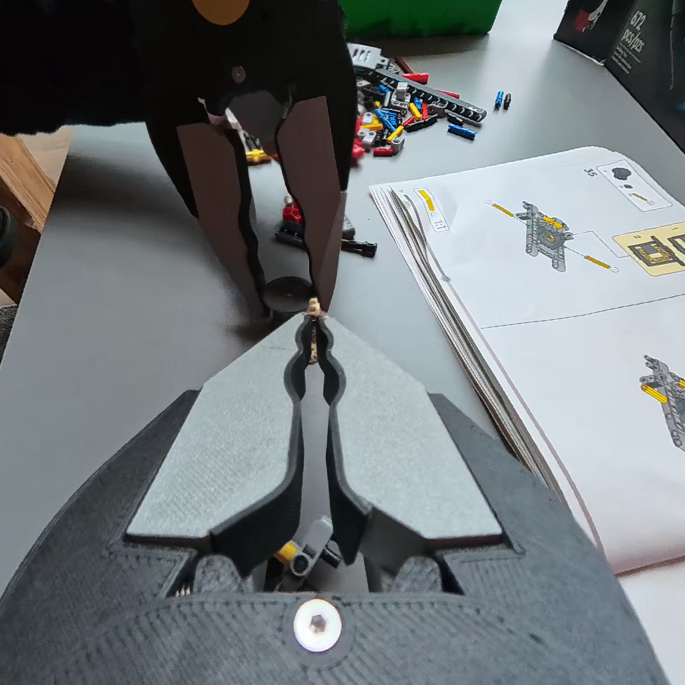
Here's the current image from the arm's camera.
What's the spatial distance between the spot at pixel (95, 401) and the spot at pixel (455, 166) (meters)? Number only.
0.303

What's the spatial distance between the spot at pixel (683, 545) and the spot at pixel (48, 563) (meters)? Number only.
0.216

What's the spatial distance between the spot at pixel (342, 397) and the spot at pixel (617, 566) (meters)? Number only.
0.146

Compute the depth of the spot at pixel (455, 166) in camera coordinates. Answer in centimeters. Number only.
32.1

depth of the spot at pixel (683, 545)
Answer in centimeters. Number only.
16.4

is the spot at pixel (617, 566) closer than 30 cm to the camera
Yes

